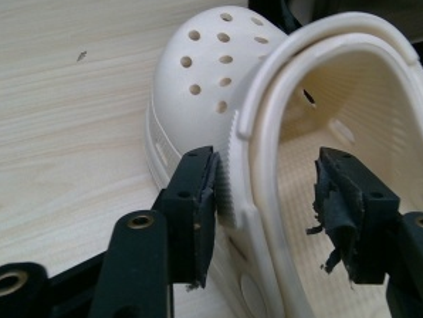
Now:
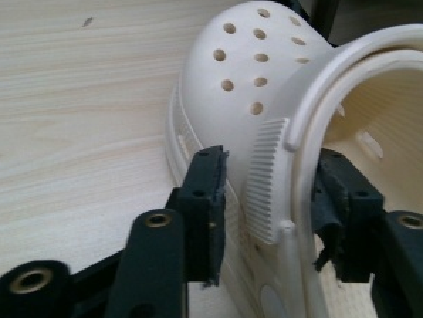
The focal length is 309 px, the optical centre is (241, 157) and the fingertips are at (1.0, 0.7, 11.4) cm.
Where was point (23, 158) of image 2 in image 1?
[24, 207]
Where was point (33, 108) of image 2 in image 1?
[31, 152]
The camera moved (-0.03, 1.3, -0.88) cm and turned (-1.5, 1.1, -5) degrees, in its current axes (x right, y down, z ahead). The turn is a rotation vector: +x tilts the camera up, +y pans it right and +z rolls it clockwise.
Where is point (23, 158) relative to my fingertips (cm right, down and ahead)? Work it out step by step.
Match in image 1: (24, 207)
Lens distortion: small
Corrected for the turn = (24, 207) rotated by (1.5, -1.1, 5) degrees = (12, 180)
Disparity in y = 180 - 158 = 22 px
Pixels from centre = 180 - 157 = 23 px
Depth = (focal length * move down - pixels from centre * move ahead) / disparity = (309 * 1.3 - 23 * (-0.88)) / 22 = (401.7 - (-20.24)) / 22 = 421.94 / 22 = 19.2 cm
Right of the camera: about -13.7 cm
Down from the camera: about 0.0 cm
From the fingertips = (right, down, depth) - fingertips = (-13.7, 0.0, 19.2) - (1.0, 0.7, 11.4) = (-14.7, -0.7, 7.8) cm
Is that point where the fingertips would close? no
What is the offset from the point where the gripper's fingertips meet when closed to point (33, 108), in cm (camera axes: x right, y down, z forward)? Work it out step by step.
Match in image 1: (31, 152)
Lens distortion: small
Corrected for the turn = (31, 152) rotated by (1.5, -1.1, 5) degrees = (23, 125)
Disparity in y = 125 - 108 = 17 px
Pixels from centre = 125 - 157 = -32 px
Depth = (focal length * move down - pixels from centre * move ahead) / disparity = (309 * 1.3 - (-32) * (-0.88)) / 17 = (401.7 - 28.16) / 17 = 373.54 / 17 = 22.0 cm
Right of the camera: about -15.0 cm
Down from the camera: about -3.5 cm
From the fingertips = (right, down, depth) - fingertips = (-15.0, -3.5, 22.0) - (1.0, 0.7, 11.4) = (-16.0, -4.2, 10.6) cm
Is that point where the fingertips would close? no
